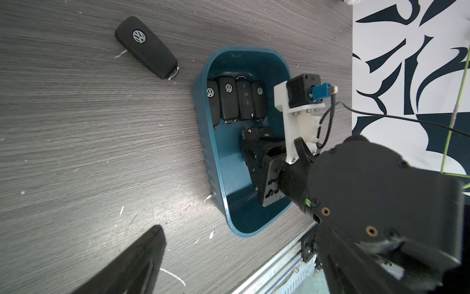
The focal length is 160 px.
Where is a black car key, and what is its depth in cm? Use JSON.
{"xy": [136, 37], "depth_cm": 18.3}
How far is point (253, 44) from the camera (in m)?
0.307
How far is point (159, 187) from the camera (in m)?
0.221
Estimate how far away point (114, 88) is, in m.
0.187
